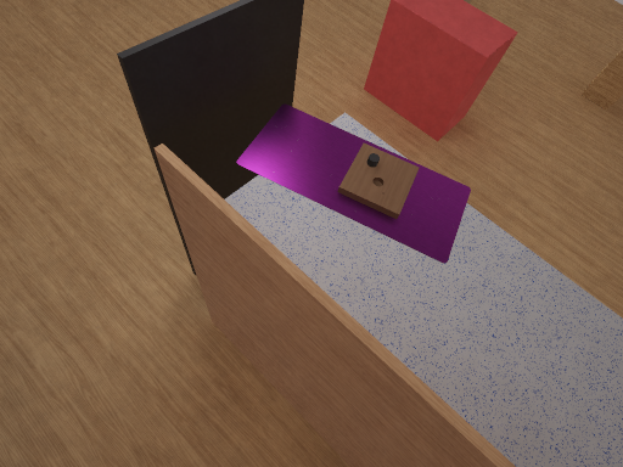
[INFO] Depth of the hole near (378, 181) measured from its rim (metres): 0.016 meters
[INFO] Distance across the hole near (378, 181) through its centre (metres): 0.034 meters
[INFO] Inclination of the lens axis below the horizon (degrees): 60°
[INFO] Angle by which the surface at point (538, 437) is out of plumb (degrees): 90°
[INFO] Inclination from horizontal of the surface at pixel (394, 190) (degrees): 0°
